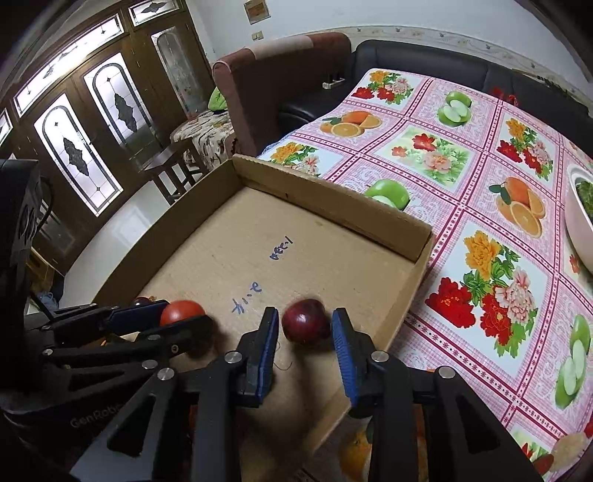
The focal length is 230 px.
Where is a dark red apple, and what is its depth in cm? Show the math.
Position in the image: (305, 320)
Opposite edges: (298, 301), (312, 343)
Size in the image = sqrt((312 - 298)**2 + (343 - 301)**2) = 44 px
True size ~ 2.5 cm
Distance from the camera = focal length * true size / size in the image = 230 * 2.5 / 44 = 13.1 cm
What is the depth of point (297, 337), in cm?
12.2
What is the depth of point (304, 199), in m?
0.187
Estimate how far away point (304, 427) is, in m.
0.105
